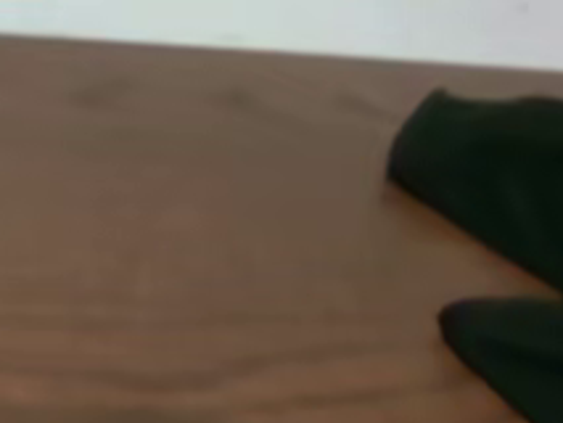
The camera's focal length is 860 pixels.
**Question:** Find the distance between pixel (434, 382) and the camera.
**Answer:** about 14 in

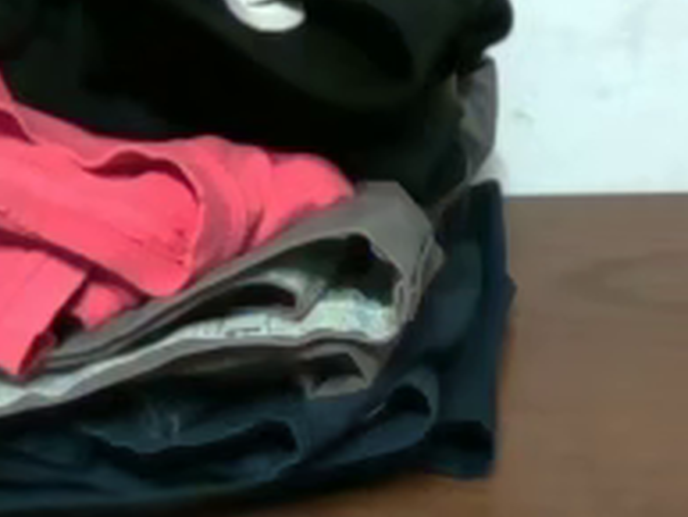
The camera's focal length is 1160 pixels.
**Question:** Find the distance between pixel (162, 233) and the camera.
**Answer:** about 14 in

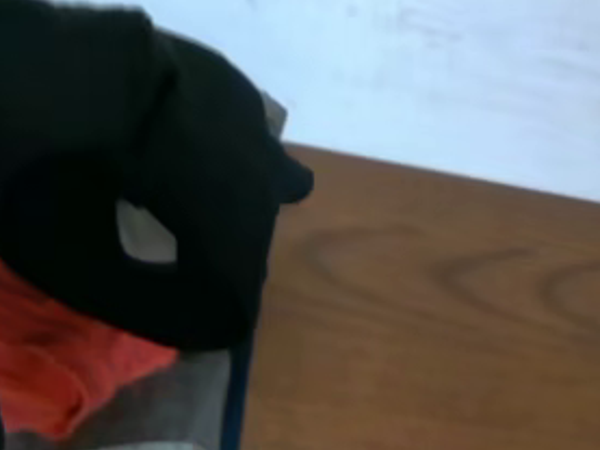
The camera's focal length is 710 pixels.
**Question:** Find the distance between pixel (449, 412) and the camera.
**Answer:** about 19 in

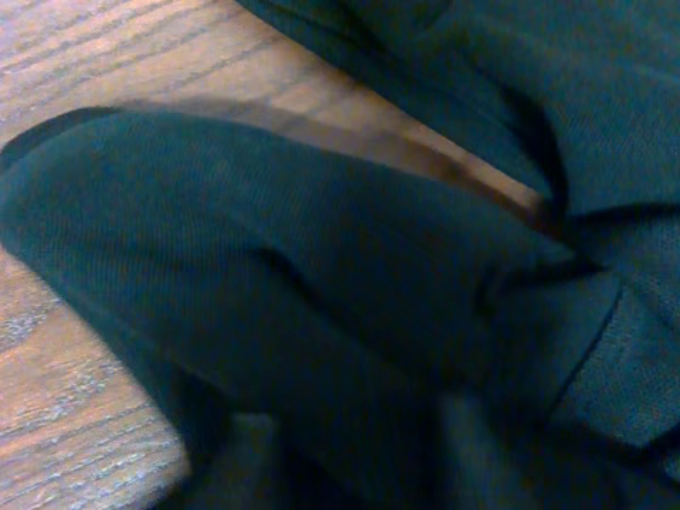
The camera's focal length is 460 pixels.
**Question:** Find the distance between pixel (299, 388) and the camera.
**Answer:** about 4 in

